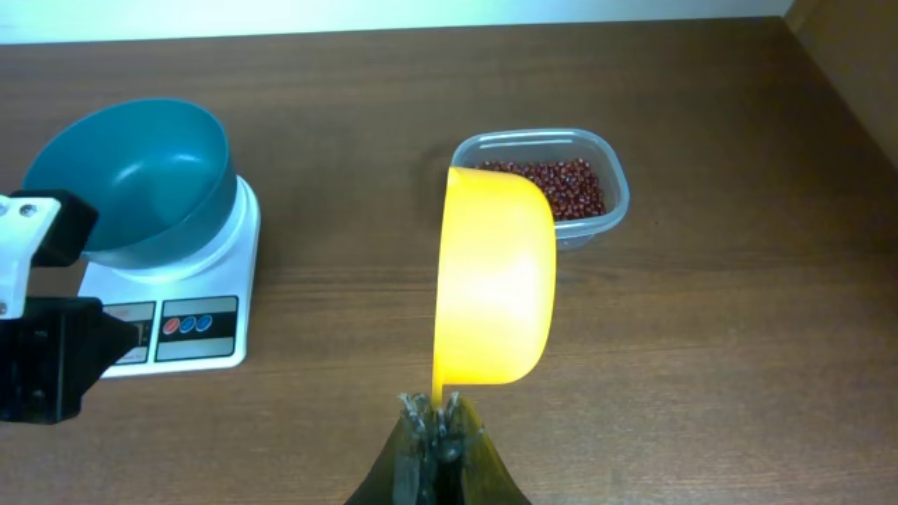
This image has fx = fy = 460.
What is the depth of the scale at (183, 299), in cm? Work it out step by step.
Physical size ≈ 15.6 cm
Opposite edges: (82, 284), (253, 270)
Apparent size = √((253 − 82)² + (284 − 270)²) = 172 px
Depth = focal length × physical size / apparent size = 460 × 15.6 / 172 = 41.7 cm
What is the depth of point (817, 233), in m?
0.485
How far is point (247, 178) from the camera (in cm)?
51.2
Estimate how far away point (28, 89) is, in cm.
58.3
